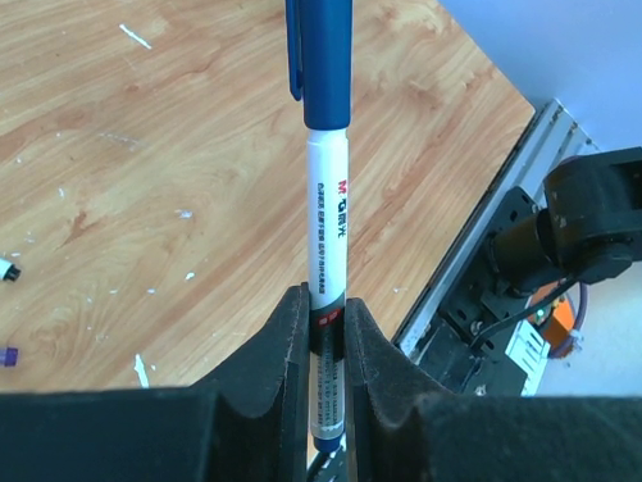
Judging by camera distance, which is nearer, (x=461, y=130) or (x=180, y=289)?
(x=180, y=289)

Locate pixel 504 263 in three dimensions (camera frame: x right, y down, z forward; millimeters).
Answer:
(161, 20, 436)

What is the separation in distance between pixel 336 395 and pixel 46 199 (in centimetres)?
23.4

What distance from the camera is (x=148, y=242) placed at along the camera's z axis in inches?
12.40

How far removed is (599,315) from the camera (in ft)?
1.716

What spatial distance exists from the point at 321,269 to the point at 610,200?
30.2 cm

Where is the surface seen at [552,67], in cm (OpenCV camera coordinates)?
(29.9, -22.3, 63.4)

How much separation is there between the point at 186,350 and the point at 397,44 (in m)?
0.393

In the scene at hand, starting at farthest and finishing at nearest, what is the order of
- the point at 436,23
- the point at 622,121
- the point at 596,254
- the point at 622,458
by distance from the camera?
the point at 622,121 > the point at 436,23 > the point at 596,254 > the point at 622,458

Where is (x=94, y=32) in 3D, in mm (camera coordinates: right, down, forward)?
(-160, -147, 353)

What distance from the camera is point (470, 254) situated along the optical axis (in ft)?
1.486

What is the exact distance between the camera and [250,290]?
1.107ft

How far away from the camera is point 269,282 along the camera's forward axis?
0.347 m

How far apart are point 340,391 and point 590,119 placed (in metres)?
0.650

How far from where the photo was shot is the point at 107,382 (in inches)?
10.79

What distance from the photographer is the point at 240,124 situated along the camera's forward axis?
0.386 meters

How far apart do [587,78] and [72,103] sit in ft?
1.944

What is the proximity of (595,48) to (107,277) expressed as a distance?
0.605 metres

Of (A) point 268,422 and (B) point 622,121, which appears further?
(B) point 622,121

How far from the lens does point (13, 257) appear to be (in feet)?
0.902

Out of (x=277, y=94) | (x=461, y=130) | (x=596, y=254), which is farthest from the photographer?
(x=461, y=130)

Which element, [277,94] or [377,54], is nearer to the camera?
[277,94]

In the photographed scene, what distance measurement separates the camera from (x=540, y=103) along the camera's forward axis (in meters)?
0.669
